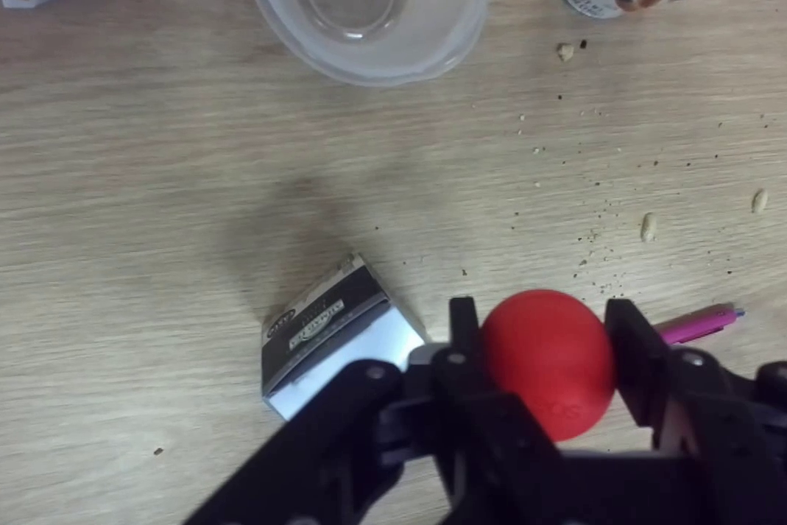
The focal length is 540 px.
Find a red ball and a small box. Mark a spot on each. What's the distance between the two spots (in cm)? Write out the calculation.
Red ball: pixel (547, 344), depth ≈ 14.5 cm
Small box: pixel (344, 325), depth ≈ 22.9 cm
Gap in the image plane ≈ 7.0 cm
Depth gap = 22.9 - 14.5 = 8.4 cm
Distance = √(gap in the image plane² + depth gap²) = √(7.0² + 8.4²) = 10.9 cm
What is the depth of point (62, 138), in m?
0.24
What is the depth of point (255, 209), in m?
0.27
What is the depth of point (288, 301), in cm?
29.2
